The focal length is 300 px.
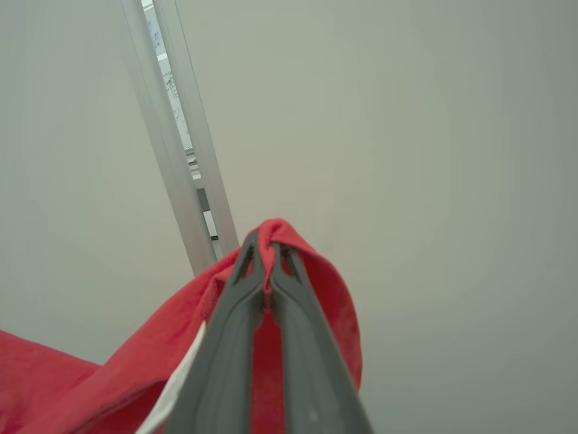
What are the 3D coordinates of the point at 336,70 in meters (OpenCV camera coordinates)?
(0.056, -0.172, 0.354)

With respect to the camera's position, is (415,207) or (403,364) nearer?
(415,207)

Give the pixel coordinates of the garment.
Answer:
(136,368)

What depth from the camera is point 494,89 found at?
34.5 cm

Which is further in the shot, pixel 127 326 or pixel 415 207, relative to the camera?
pixel 127 326

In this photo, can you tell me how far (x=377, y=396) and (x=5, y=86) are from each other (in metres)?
0.734

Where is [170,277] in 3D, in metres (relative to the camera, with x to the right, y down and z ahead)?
(-0.183, 0.094, 0.443)

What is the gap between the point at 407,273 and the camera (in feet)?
1.326

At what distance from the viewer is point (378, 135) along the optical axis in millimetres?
368

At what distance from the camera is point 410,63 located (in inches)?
13.61

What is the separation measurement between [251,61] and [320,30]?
8.6 cm

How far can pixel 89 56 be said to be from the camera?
0.373 meters

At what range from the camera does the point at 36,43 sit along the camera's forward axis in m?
0.375

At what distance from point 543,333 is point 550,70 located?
1.045 feet

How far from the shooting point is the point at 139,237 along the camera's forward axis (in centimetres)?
43.0

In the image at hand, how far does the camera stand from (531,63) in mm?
335

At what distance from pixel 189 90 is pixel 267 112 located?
0.106m
